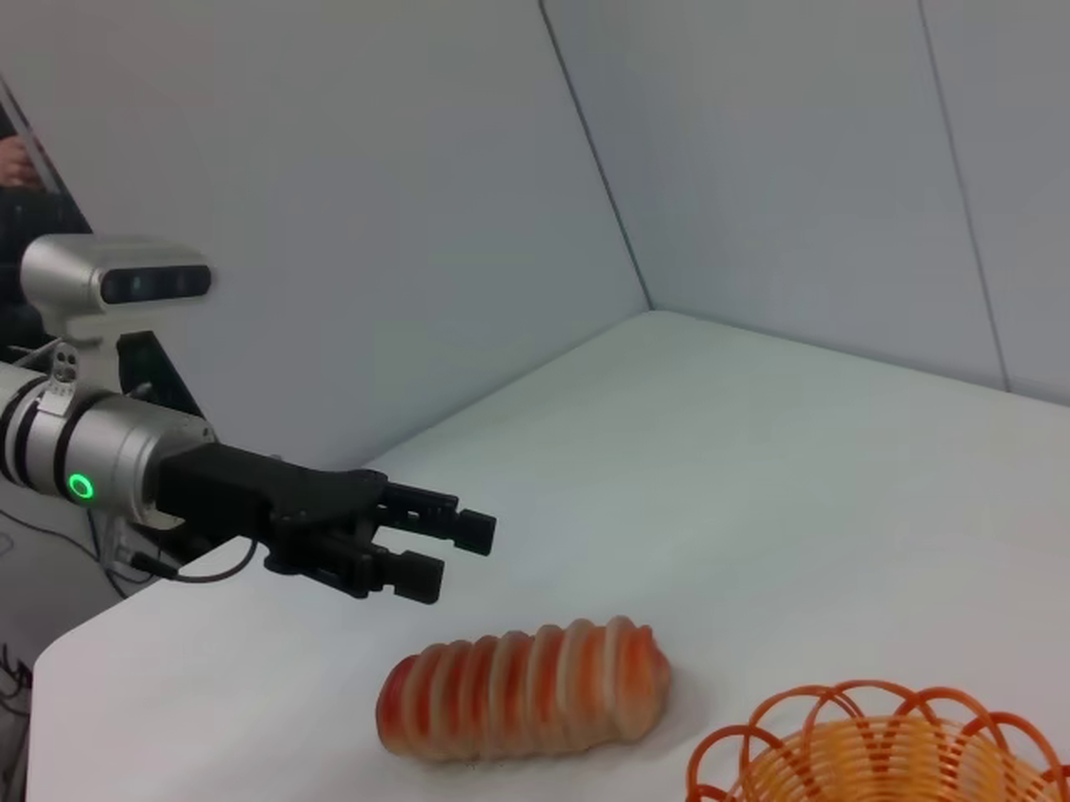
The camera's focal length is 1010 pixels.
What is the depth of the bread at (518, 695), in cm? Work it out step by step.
Physical span: about 15.4 cm
Opposite edges: (377, 718), (669, 672)
Span in the image = sqrt((669 - 377)^2 + (718 - 672)^2) = 296 px
Distance from the camera = focal length * physical span / span in the image = 1010 * 15.4 / 296 = 52.5 cm
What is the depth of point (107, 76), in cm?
79.4
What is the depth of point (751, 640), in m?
0.528
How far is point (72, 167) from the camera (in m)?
0.801
